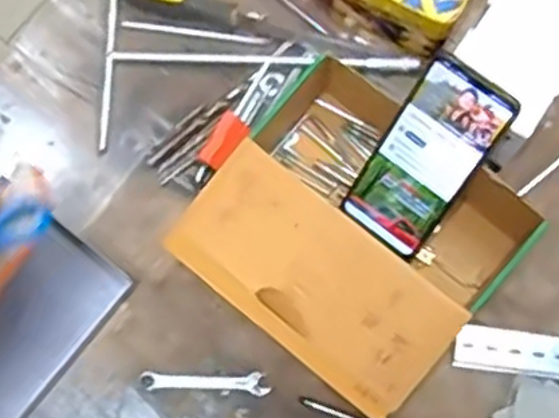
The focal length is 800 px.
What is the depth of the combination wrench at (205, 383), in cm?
68.5
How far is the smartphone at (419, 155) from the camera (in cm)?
64.8
